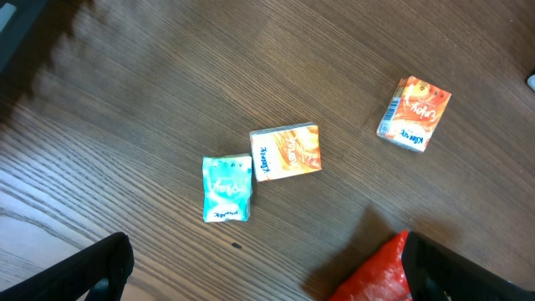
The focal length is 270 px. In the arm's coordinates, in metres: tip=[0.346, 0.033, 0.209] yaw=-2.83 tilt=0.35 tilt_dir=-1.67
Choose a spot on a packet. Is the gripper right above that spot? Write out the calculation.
Packet: pixel (227, 172)
Going straight down, the gripper lands at: (241, 159)
Error right in the picture ≈ -0.014 m
Error up in the picture ≈ -0.013 m
Picture right, in the arm's axes = (cos(yaw), sin(yaw)) = (cos(-2.83), sin(-2.83)) = (-0.952, -0.307)
Picture up, in the arm's axes = (-sin(yaw), cos(yaw)) = (0.307, -0.952)
Move = error right × picture right + error up × picture up = -0.014 × (-0.952, -0.307) + (-0.013) × (0.307, -0.952) = (0.009, 0.017) m
New position = tip + move = (0.346, 0.033) + (0.009, 0.017) = (0.355, 0.050) m
Distance to move = √(0.009² + 0.017²) = 0.019 m
Lined up (within 0.02 m)? 0.019 < 0.02, so yes
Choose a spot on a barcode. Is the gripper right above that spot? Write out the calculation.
Barcode: pixel (393, 107)
Going straight down, the gripper lands at: (241, 159)
Error right in the picture ≈ 0.174 m
Error up in the picture ≈ 0.055 m
Picture right, in the arm's axes = (cos(yaw), sin(yaw)) = (cos(-2.83), sin(-2.83)) = (-0.952, -0.307)
Picture up, in the arm's axes = (-sin(yaw), cos(yaw)) = (0.307, -0.952)
Move = error right × picture right + error up × picture up = 0.174 × (-0.952, -0.307) + 0.055 × (0.307, -0.952) = (-0.149, -0.106) m
New position = tip + move = (0.346, 0.033) + (-0.149, -0.106) = (0.197, -0.073) m
Distance to move = √((-0.149)² + (-0.106)²) = 0.183 m
Lined up (within 0.02 m)? 0.183 ≥ 0.02, so no
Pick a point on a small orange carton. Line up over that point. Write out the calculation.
Small orange carton: pixel (419, 103)
Going straight down, the gripper lands at: (241, 159)
Error right in the picture ≈ 0.196 m
Error up in the picture ≈ 0.060 m
Picture right, in the arm's axes = (cos(yaw), sin(yaw)) = (cos(-2.83), sin(-2.83)) = (-0.952, -0.307)
Picture up, in the arm's axes = (-sin(yaw), cos(yaw)) = (0.307, -0.952)
Move = error right × picture right + error up × picture up = 0.196 × (-0.952, -0.307) + 0.060 × (0.307, -0.952) = (-0.168, -0.117) m
New position = tip + move = (0.346, 0.033) + (-0.168, -0.117) = (0.178, -0.084) m
Distance to move = √((-0.168)² + (-0.117)²) = 0.205 m
Already lined up (within 0.02 m)? 0.205 ≥ 0.02, so no
